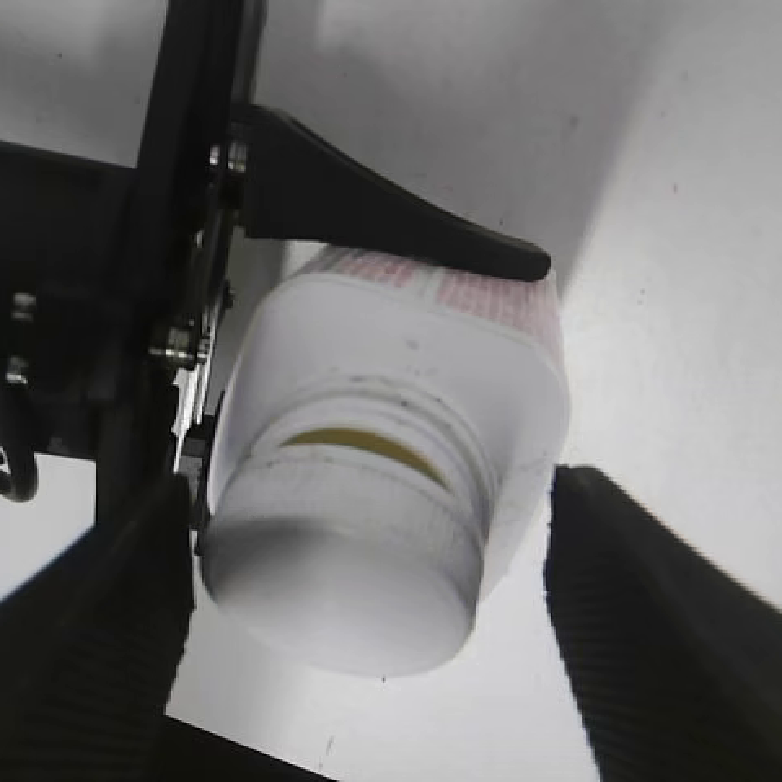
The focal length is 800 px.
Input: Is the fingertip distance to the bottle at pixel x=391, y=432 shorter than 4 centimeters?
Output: Yes.
